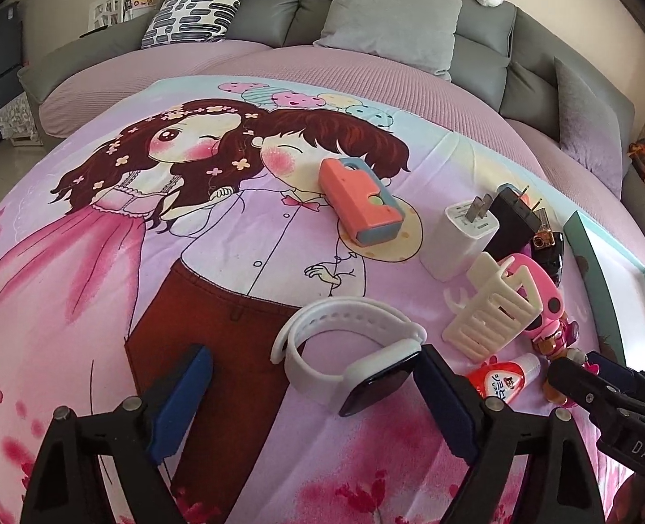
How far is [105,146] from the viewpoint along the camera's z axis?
0.19m

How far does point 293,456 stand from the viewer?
91mm

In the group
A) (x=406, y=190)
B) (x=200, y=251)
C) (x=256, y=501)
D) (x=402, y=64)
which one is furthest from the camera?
(x=402, y=64)

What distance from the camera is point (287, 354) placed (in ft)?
0.35

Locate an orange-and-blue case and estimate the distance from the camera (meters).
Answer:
(359, 198), 0.169 meters

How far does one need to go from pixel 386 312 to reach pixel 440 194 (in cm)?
14.1

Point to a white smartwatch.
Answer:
[346,358]

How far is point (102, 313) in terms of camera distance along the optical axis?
0.349 feet

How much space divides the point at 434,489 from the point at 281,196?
194 millimetres

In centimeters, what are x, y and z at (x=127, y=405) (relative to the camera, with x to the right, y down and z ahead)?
(-6.0, 4.4, 6.1)

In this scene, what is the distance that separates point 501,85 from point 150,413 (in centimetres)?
113.6

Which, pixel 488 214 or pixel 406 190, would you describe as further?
pixel 406 190

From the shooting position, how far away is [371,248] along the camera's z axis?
171mm

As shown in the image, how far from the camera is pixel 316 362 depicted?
11.8 centimetres

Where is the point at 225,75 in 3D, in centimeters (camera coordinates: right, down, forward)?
(-15.3, -30.4, 35.1)

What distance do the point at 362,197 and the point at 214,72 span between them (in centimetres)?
46.0

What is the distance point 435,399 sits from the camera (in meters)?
0.09

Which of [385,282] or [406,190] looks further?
[406,190]

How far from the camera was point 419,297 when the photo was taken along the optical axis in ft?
0.50
